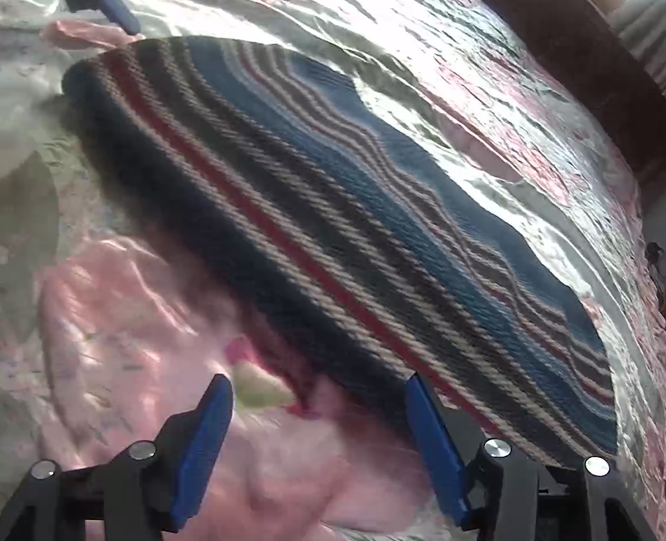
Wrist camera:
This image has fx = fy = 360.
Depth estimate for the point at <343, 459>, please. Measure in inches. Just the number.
5.9

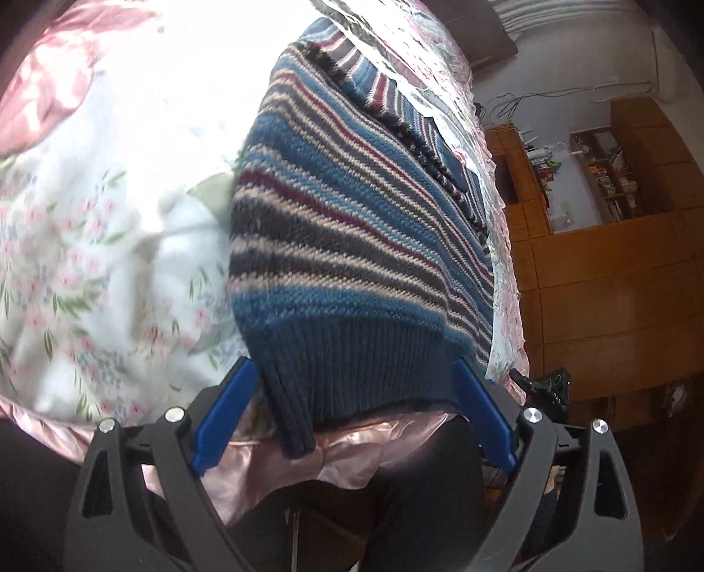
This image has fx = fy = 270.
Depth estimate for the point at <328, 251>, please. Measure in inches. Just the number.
6.9

